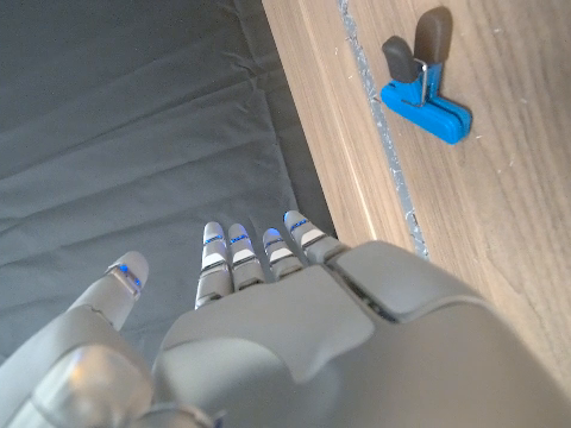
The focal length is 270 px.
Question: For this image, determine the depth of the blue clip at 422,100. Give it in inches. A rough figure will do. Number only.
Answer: 8

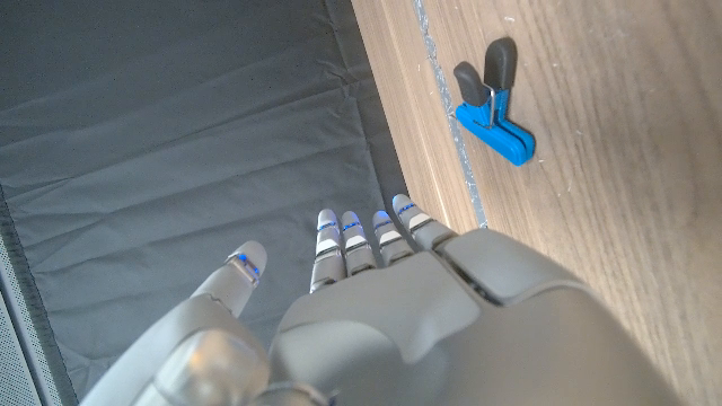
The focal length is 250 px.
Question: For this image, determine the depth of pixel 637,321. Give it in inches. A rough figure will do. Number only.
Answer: 5

